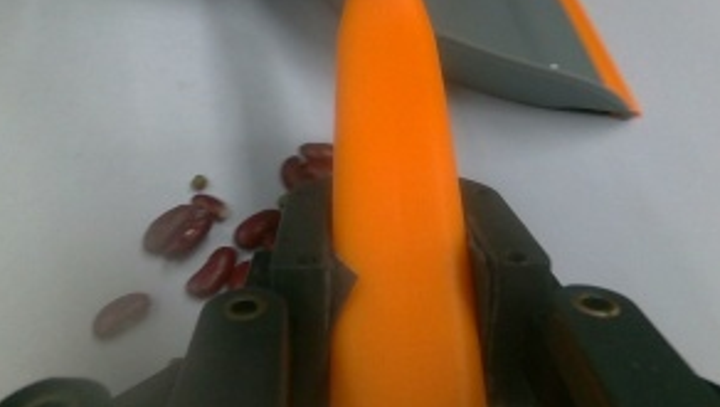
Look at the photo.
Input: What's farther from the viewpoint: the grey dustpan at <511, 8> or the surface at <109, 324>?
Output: the grey dustpan at <511, 8>
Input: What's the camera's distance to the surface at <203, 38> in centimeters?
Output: roughly 20.2 cm
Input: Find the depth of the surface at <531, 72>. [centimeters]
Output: roughly 19.6 cm
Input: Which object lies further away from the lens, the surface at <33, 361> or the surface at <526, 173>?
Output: the surface at <526, 173>
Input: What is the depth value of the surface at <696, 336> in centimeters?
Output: roughly 17.0 cm
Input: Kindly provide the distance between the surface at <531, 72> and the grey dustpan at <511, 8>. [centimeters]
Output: roughly 6.4 cm
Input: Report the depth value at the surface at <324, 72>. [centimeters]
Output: roughly 20.4 cm
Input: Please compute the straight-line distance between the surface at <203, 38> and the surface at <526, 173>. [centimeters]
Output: roughly 13.1 cm
